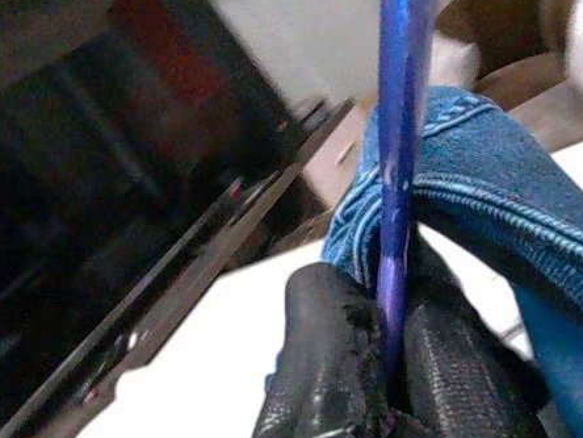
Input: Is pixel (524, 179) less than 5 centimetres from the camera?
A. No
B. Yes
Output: A. No
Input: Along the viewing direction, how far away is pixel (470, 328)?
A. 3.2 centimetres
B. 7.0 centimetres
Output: B. 7.0 centimetres
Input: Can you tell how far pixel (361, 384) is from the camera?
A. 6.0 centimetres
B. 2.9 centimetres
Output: A. 6.0 centimetres
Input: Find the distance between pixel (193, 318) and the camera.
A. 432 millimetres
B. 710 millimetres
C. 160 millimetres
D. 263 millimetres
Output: B. 710 millimetres
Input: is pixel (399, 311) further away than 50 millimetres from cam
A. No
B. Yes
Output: B. Yes
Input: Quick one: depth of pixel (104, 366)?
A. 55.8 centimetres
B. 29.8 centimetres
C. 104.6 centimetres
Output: C. 104.6 centimetres
